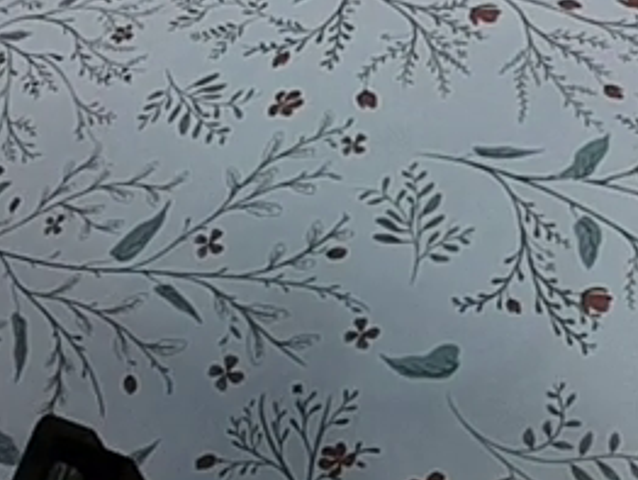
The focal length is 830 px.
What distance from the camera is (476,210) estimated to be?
328 mm

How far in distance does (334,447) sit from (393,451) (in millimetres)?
21

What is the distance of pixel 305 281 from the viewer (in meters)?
0.331

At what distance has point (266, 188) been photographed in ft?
1.192

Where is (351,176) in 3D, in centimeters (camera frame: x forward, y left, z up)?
(35.4, -1.4, 2.7)

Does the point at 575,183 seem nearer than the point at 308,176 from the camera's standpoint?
Yes

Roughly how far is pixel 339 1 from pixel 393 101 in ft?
0.266

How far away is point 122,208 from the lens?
38.1cm

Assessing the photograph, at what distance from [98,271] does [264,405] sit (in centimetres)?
10.8

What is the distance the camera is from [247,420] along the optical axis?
0.998 feet

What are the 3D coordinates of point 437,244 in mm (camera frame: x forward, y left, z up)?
(324, -46, -2)

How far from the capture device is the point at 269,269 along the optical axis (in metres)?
0.339

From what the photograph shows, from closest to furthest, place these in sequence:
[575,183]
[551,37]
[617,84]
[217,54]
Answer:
[575,183], [617,84], [551,37], [217,54]

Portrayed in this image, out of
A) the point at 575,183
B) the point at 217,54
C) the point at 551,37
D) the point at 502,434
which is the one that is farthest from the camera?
the point at 217,54

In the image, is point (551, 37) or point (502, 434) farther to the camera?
point (551, 37)

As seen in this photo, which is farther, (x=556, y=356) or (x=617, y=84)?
(x=617, y=84)

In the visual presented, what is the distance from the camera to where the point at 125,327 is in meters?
0.343

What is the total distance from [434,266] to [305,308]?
5.3 cm

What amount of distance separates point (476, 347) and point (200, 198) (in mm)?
144

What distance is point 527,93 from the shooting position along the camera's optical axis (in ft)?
1.165

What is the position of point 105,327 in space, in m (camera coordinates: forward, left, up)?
(0.346, 0.091, -0.036)

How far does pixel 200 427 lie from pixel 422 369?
0.087 meters

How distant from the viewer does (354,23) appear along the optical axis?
408 millimetres
